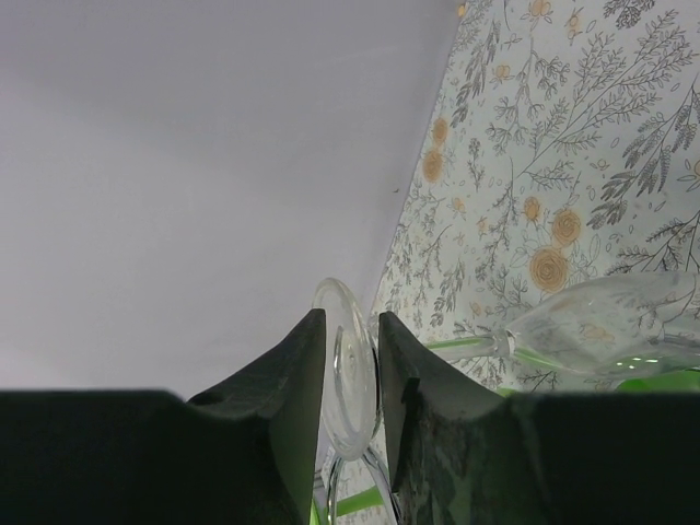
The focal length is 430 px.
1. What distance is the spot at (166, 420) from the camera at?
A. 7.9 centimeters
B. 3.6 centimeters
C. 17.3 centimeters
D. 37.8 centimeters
B. 3.6 centimeters
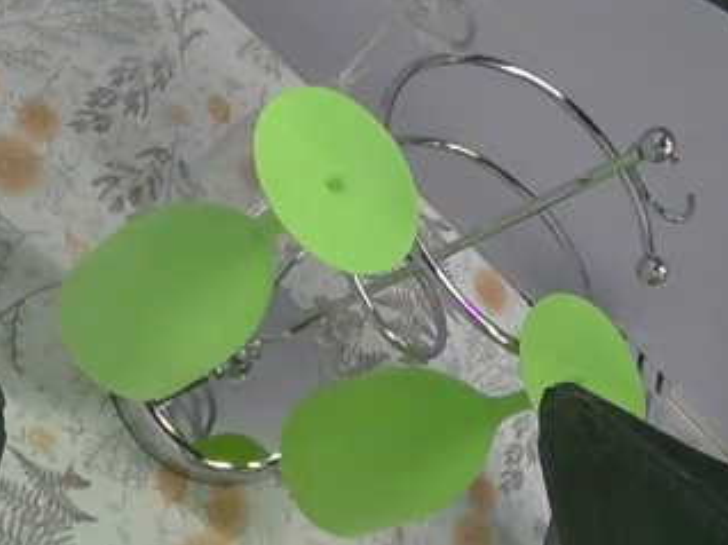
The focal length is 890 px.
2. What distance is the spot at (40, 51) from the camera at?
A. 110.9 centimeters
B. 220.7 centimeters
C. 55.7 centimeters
C. 55.7 centimeters
